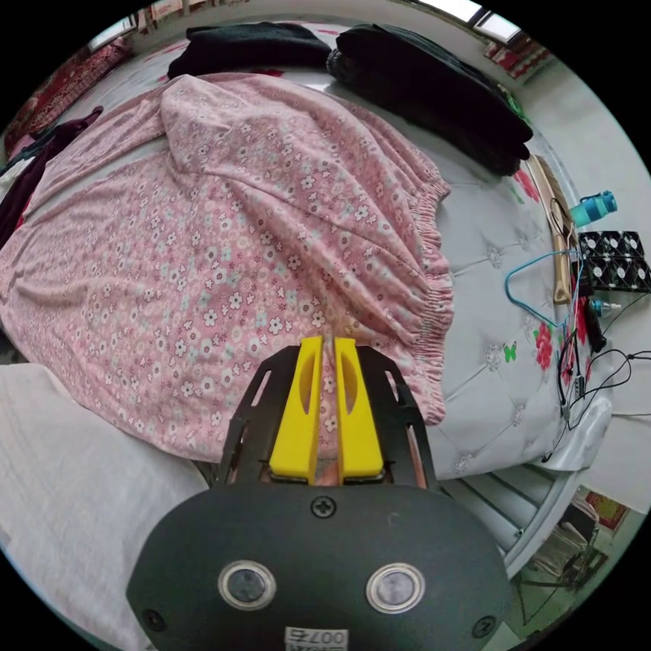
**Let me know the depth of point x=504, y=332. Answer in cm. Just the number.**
25.4

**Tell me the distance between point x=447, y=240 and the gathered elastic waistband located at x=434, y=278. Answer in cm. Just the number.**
12.7

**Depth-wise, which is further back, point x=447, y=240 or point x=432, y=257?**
point x=447, y=240

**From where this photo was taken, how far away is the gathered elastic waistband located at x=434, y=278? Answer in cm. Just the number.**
17.3

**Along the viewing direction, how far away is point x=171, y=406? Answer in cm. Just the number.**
16.7

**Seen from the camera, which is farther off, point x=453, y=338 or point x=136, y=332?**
point x=453, y=338

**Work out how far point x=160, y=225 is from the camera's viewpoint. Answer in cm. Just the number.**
18.8

